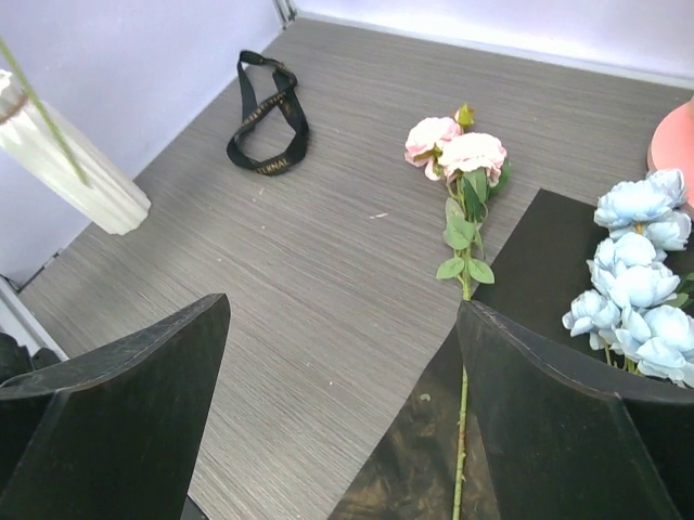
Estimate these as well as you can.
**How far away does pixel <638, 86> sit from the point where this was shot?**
About 53.2 centimeters

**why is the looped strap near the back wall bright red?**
it isn't red, the strap is black with some lettering on it.

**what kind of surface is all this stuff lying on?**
it's a grey surface with a streaky, wood-like grain.

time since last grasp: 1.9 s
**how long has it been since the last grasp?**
1.9 seconds

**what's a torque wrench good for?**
it tightens bolts to a specific torque so they aren't too loose or too tight.

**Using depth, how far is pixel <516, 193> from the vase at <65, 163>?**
About 55.7 centimeters

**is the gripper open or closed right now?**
it's open, with a wide gap between the two dark fingers.

